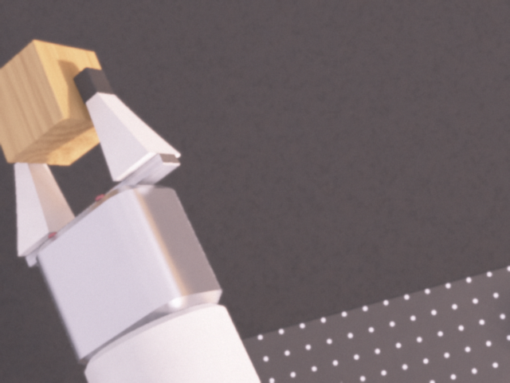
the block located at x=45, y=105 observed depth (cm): 40
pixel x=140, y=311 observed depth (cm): 37
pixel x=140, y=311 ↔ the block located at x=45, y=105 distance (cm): 11
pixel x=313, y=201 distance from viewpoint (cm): 141
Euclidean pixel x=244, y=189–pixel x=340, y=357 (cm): 67
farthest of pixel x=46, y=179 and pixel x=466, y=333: pixel x=466, y=333
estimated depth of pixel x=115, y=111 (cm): 40
